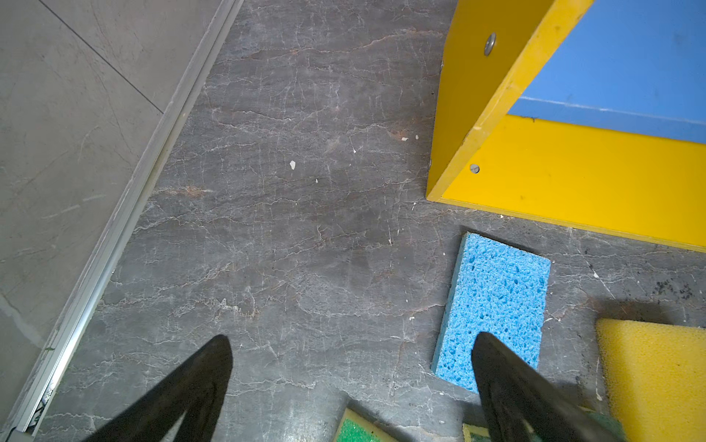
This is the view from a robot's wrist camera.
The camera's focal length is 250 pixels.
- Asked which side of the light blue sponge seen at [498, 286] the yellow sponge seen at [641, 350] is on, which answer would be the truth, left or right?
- Right
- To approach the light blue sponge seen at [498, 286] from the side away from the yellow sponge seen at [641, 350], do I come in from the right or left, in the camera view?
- Left
